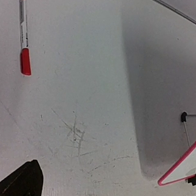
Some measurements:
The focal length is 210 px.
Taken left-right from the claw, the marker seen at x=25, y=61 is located 15.5 cm left.
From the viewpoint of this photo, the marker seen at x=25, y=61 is 28.3 cm away.
